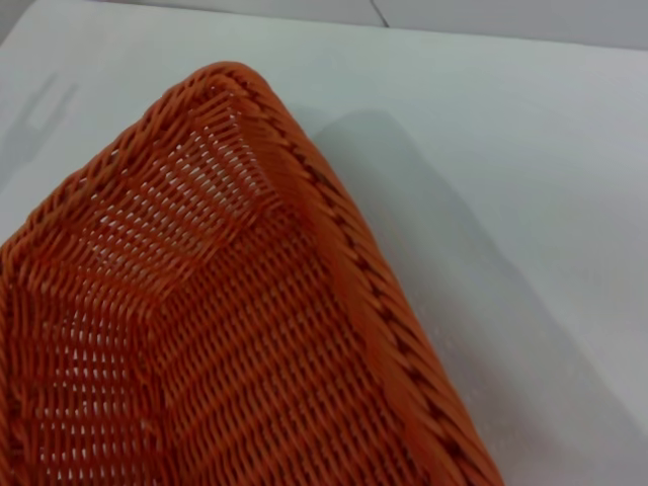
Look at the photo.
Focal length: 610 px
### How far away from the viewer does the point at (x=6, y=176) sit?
59.9 cm.

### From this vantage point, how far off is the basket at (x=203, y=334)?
36.0 cm.

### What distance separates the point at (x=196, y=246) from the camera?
38.0 cm.

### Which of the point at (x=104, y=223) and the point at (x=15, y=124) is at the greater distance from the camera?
The point at (x=15, y=124).

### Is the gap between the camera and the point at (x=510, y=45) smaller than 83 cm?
Yep.

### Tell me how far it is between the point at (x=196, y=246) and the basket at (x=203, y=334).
5.6 cm.

